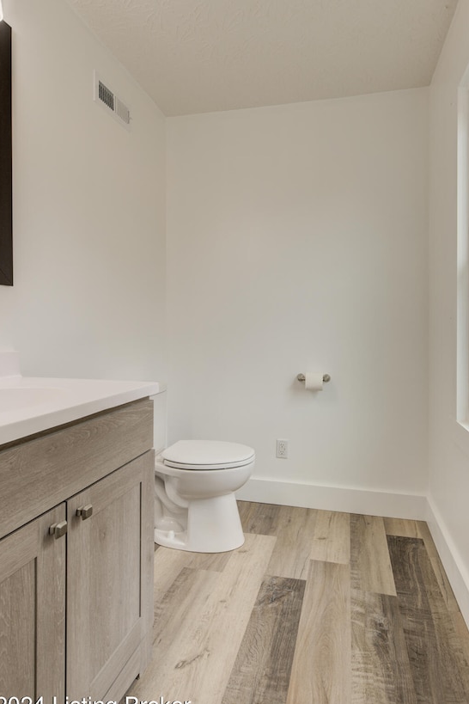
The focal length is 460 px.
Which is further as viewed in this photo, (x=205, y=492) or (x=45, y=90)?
(x=205, y=492)

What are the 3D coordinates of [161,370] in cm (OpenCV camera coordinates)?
(-42, 10, 270)

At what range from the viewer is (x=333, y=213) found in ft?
8.11

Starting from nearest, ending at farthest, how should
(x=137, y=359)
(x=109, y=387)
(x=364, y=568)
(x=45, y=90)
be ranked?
1. (x=109, y=387)
2. (x=45, y=90)
3. (x=364, y=568)
4. (x=137, y=359)

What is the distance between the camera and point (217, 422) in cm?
272

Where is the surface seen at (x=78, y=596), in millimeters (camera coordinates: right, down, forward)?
(-319, 499, 975)

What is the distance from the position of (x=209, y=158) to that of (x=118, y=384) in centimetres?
187

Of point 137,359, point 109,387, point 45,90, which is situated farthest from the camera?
point 137,359

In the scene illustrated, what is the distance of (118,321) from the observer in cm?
219

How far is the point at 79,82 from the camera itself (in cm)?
182

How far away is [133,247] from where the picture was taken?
7.62ft

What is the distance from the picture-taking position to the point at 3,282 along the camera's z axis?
1464 mm

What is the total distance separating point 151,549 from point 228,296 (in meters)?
1.62

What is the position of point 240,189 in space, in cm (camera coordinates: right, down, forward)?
(3, -94, 261)

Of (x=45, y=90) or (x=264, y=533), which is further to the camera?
(x=264, y=533)

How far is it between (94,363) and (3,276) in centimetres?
61

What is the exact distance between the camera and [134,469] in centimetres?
121

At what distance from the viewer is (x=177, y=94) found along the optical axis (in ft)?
7.92

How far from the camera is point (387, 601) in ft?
5.57

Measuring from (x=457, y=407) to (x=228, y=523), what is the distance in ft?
3.68

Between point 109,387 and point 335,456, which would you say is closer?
point 109,387

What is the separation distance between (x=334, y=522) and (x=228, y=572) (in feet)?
2.37

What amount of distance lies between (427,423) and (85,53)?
236 centimetres
